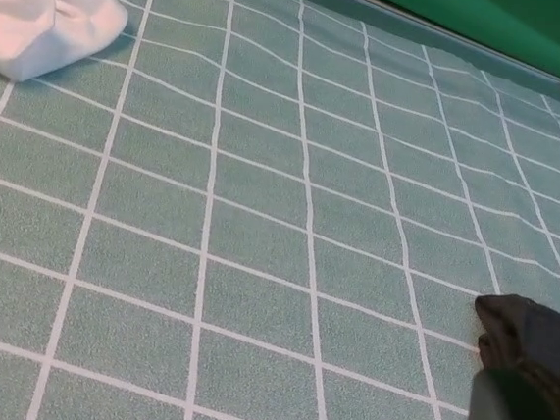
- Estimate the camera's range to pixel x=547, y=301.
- Depth: 43.5 cm.
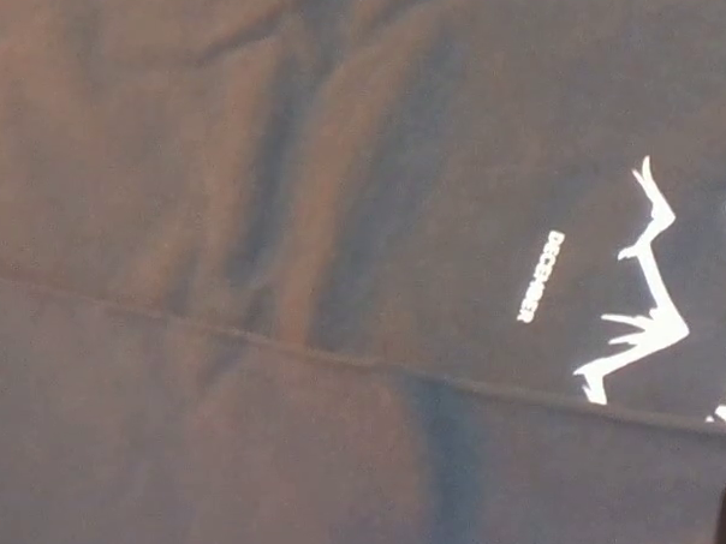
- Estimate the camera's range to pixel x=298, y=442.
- Depth: 31.5 cm.
